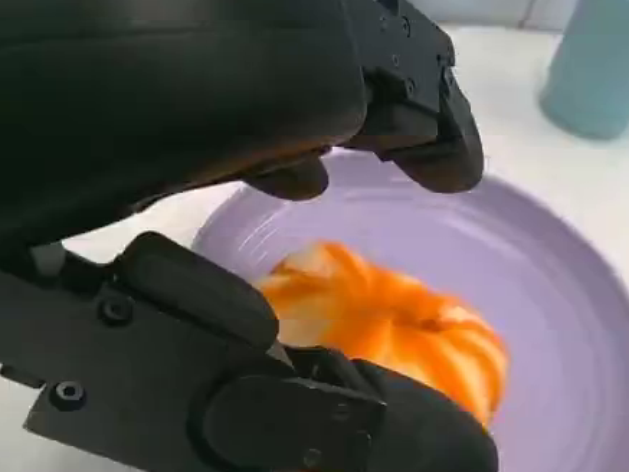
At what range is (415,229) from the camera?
0.957 feet

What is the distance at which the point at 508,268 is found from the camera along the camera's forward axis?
0.278m

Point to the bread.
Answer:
[382, 324]

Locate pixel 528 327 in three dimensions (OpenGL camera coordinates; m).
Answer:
(0.100, -0.043, -0.255)

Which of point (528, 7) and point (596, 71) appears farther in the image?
point (528, 7)

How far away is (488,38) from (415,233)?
0.835ft

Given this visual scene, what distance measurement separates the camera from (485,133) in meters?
0.375

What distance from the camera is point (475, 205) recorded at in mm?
299

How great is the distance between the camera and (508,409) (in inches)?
8.97

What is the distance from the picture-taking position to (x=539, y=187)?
34.4cm

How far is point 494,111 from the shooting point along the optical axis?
0.394 m

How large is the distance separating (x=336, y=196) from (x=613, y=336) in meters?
0.150

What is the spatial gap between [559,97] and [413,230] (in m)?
0.180

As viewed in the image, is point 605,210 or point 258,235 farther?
point 605,210

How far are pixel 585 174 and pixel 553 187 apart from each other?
3.3 centimetres

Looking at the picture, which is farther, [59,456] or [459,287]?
[459,287]

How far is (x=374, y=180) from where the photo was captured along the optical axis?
0.303 m

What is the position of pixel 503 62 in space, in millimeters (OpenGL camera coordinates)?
(148, 137, -441)
